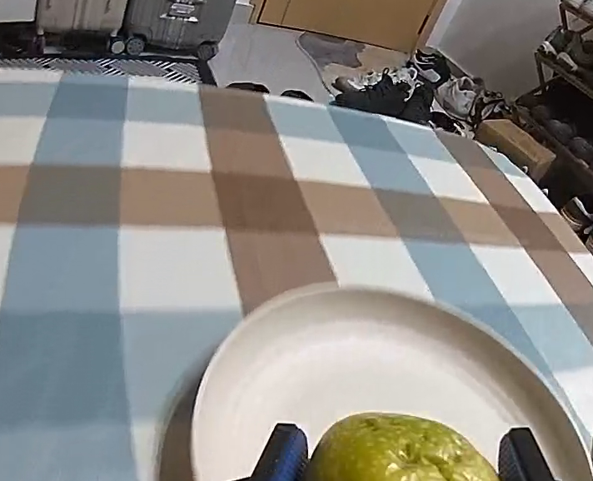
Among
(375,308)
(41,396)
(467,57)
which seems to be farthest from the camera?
(467,57)

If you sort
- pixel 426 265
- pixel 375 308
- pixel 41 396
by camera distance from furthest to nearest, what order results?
pixel 426 265 > pixel 375 308 > pixel 41 396

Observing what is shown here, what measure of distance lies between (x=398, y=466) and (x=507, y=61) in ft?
7.881

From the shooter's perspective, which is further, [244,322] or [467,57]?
[467,57]

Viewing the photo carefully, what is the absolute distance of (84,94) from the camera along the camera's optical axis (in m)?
0.448

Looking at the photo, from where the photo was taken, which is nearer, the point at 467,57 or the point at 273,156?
the point at 273,156

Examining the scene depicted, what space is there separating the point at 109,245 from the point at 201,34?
1.546m

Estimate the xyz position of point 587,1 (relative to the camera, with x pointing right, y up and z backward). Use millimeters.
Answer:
(944, 875, -1428)

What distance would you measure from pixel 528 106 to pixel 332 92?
2.512 ft

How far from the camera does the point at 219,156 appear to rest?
42.6 cm

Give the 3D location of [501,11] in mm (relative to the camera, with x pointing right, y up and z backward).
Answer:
(904, 1119, -2113)

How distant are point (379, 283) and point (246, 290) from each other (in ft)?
0.326

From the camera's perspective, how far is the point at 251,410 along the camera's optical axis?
0.797 feet

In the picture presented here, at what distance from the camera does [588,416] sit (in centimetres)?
31.1

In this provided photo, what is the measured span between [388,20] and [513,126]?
3.264 feet

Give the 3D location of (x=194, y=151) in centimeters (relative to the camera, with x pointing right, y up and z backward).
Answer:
(-8.7, 7.6, -42.2)

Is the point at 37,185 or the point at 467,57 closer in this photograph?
the point at 37,185

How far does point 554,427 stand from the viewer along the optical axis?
265mm

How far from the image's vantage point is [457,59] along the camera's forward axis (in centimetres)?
241.0

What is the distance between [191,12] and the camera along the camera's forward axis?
1588 mm

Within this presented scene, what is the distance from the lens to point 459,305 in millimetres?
366

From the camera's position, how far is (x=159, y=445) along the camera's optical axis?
0.731 feet

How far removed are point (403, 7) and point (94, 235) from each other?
2.422 meters
